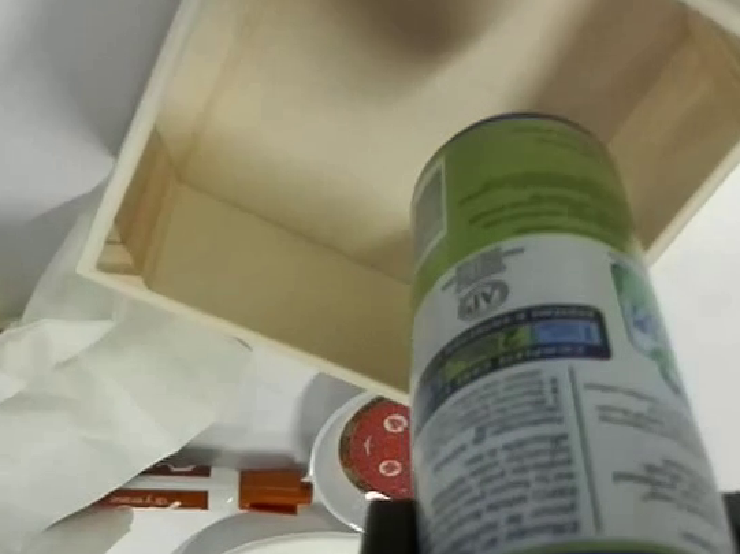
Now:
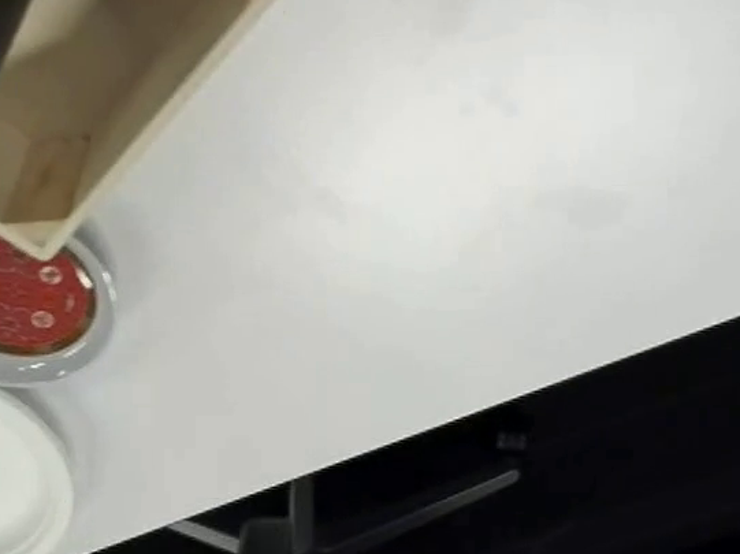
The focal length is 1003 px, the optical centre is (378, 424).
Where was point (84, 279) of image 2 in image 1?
hidden
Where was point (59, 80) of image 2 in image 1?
hidden
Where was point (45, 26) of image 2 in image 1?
hidden
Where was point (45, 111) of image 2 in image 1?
hidden
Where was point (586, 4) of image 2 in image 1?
out of view
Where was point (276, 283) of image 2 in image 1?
[709, 391]
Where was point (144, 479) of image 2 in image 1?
out of view
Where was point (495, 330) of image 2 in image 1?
out of view
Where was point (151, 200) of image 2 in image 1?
hidden
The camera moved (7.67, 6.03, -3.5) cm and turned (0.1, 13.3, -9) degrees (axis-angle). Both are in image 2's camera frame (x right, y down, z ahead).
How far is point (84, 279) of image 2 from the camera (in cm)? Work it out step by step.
In image 1: hidden, so can't triangulate
Depth ≈ 40.1 cm
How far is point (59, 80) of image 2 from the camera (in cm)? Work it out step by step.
In image 1: hidden, so can't triangulate
Depth ≈ 35.0 cm
